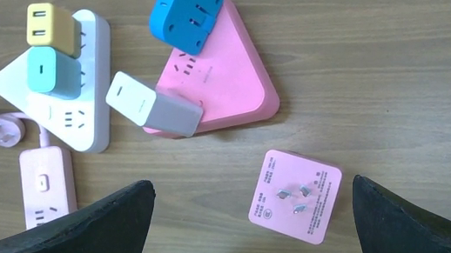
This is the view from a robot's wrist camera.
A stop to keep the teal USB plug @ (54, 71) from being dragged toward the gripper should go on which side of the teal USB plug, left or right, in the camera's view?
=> right
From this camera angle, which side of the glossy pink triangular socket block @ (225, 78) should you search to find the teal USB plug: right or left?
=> left
